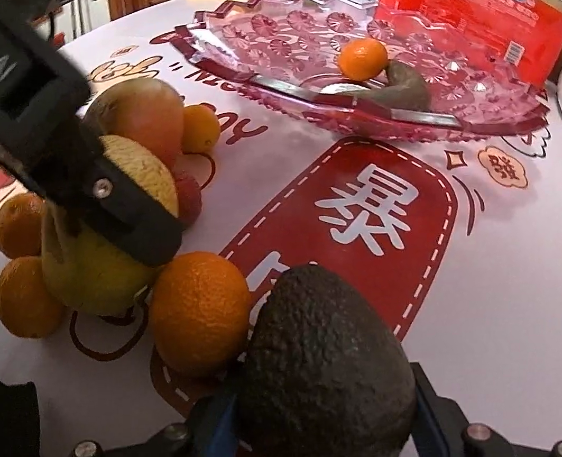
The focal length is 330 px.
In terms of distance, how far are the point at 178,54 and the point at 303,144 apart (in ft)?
0.78

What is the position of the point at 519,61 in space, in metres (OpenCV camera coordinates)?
(0.333, -0.273, 0.339)

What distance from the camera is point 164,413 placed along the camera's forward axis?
4.39 inches

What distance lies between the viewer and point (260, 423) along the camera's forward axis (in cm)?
7.2

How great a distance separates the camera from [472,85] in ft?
0.77

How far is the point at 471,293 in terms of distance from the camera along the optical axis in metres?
0.15

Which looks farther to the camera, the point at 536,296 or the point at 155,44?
the point at 155,44

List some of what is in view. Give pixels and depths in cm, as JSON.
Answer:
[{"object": "orange", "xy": [199, 311], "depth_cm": 10.2}, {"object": "avocado", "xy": [325, 386], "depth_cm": 7.0}]

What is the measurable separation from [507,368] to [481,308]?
3.6 centimetres

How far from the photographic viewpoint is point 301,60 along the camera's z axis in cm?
28.5

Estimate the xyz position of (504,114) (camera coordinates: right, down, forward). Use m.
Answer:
(0.155, -0.091, 0.184)

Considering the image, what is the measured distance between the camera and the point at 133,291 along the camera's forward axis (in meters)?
0.11

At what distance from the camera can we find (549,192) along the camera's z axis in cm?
20.9

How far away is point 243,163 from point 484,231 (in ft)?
0.52

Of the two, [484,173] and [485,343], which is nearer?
[485,343]

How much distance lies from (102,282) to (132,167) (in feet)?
0.13

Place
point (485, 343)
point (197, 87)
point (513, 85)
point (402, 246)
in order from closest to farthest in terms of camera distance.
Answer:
1. point (485, 343)
2. point (402, 246)
3. point (513, 85)
4. point (197, 87)

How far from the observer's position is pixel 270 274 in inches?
6.03
